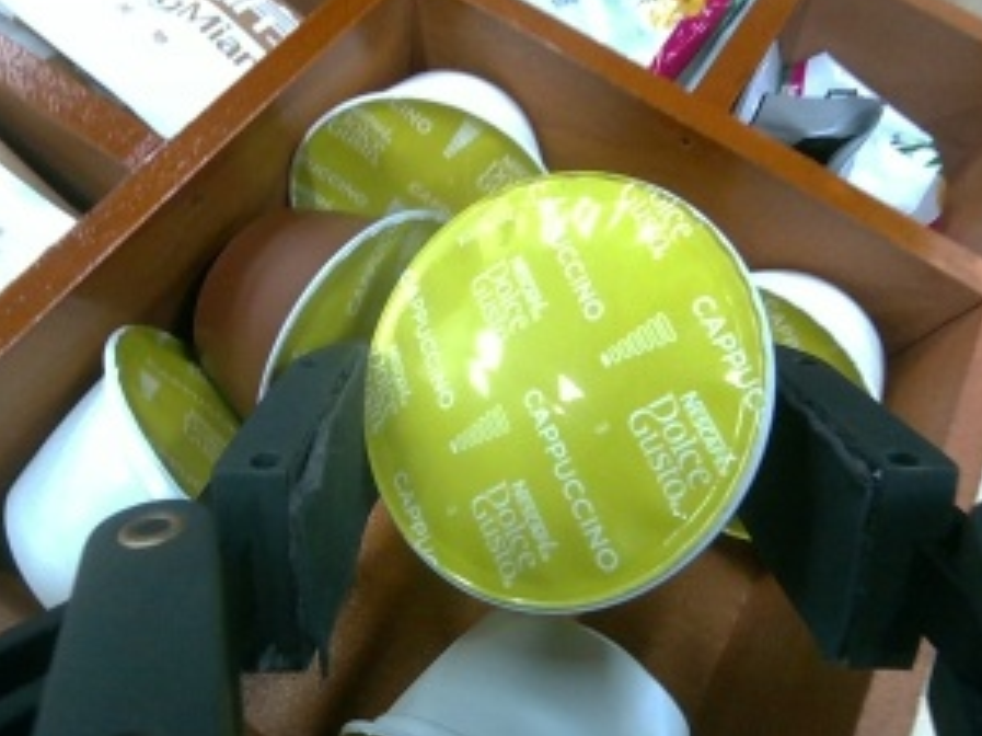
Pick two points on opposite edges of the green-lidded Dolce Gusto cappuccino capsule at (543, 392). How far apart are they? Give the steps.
Real size ≈ 4.3 cm
Edge pixels: (369, 392), (773, 392)
Size in the image = 773 - 369 = 404 px
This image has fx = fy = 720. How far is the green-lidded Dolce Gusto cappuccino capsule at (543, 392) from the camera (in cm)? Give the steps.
Depth = focal length · real size / size in the image = 720 · 4.3 / 404 = 7.7 cm
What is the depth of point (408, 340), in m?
0.080
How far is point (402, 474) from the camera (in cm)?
7.8
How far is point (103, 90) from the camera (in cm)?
11.7
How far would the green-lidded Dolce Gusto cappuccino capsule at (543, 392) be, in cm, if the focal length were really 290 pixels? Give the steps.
Depth = focal length · real size / size in the image = 290 · 4.3 / 404 = 3.1 cm
